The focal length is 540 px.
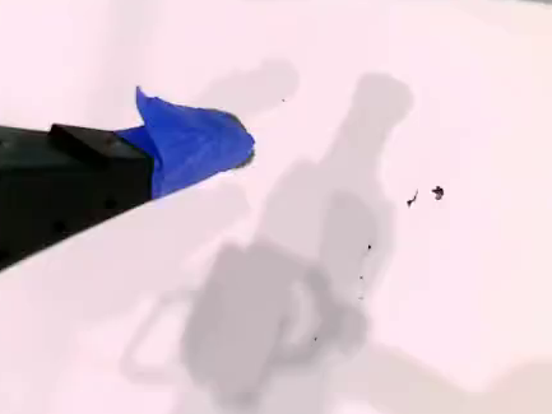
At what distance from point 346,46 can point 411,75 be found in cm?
2.6

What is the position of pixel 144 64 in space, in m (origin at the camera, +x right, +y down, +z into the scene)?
(-0.053, -0.064, 0.218)

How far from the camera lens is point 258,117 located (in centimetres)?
18.9

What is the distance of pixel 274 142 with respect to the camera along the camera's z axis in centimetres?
18.3

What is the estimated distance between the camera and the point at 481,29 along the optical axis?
16.0 centimetres

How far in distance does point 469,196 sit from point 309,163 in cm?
5.1

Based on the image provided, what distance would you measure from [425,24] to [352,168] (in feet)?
0.184

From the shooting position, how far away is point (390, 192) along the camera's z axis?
164 millimetres

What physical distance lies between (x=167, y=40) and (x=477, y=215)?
5.52 inches

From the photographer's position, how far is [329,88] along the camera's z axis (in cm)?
17.9

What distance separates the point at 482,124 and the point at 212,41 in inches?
4.22

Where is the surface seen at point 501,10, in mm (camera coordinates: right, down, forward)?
(67, -65, 158)

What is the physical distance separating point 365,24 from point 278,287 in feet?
0.326

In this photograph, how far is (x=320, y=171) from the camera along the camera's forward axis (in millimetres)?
174

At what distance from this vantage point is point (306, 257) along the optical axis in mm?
174

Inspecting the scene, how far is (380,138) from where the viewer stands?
0.168m

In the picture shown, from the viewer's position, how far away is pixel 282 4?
7.64 inches

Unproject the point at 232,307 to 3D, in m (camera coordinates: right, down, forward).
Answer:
(-0.014, 0.036, 0.184)
